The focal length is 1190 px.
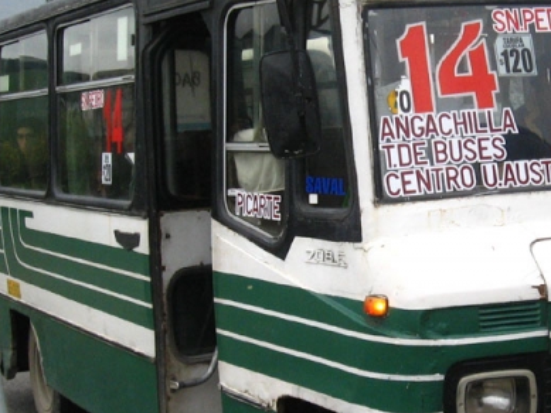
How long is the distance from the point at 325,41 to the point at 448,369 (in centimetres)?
128

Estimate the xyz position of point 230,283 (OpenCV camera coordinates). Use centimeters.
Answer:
(-19, 32, 499)

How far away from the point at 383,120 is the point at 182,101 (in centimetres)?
190

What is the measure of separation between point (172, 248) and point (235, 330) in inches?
36.0

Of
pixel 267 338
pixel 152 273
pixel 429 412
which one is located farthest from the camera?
pixel 152 273

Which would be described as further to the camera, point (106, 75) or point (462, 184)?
point (106, 75)

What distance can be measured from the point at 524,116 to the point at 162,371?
2317 mm

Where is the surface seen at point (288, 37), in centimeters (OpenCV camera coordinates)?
(5, -61, 432)

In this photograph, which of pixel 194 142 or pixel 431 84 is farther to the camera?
pixel 194 142

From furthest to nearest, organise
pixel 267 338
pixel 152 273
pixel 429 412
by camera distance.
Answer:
pixel 152 273 > pixel 267 338 > pixel 429 412

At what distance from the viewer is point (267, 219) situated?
4.76 metres

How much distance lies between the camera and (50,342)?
25.0ft

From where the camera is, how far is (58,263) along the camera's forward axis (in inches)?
284

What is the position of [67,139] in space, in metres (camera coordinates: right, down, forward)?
(-1.21, -0.39, 7.10)

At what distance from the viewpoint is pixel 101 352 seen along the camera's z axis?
6.62 metres

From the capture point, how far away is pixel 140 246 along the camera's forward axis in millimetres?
5865

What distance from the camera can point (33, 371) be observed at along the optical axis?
8.34 metres

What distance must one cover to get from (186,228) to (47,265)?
1.92 meters

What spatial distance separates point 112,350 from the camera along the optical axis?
6.42 metres

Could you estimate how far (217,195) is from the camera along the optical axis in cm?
512

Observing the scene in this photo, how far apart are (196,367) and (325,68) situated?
2068 millimetres

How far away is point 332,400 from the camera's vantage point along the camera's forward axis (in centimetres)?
429
